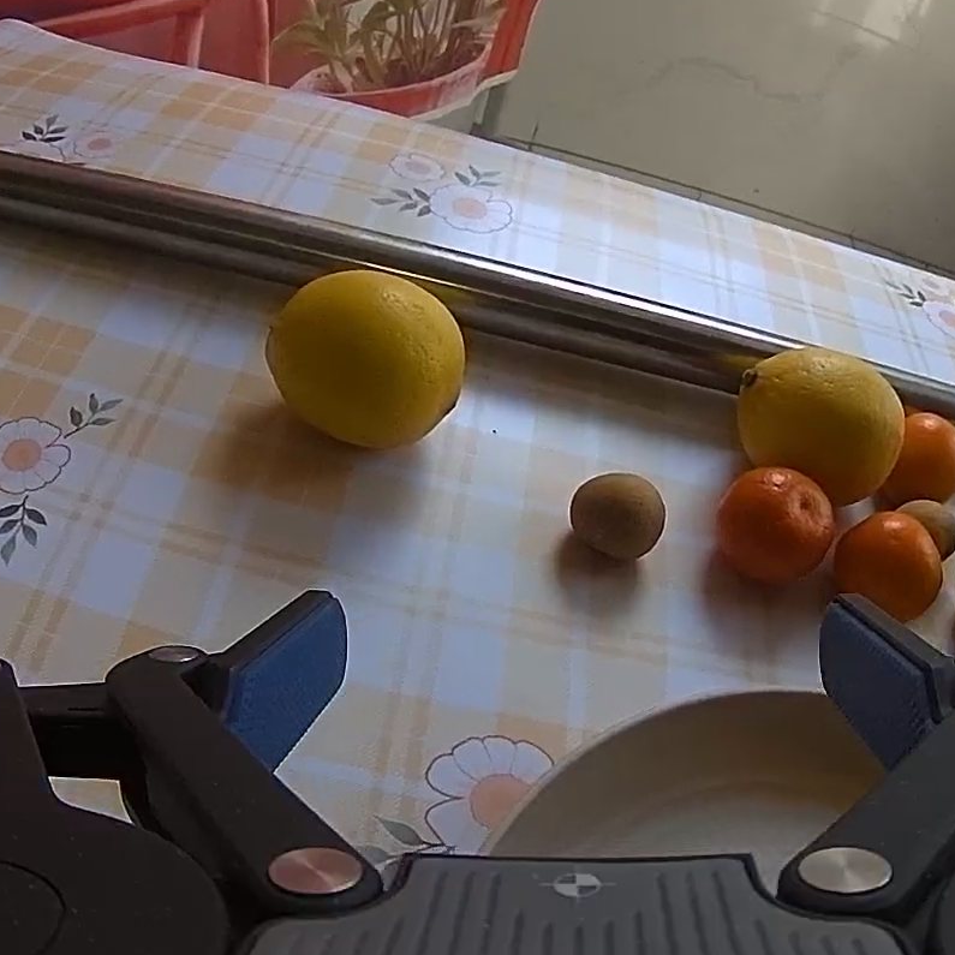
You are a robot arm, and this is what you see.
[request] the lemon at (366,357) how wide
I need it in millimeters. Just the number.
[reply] 61
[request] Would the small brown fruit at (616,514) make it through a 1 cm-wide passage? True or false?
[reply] false
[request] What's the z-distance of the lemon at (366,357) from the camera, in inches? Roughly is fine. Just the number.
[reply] 10
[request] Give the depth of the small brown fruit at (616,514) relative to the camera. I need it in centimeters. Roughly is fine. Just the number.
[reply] 27
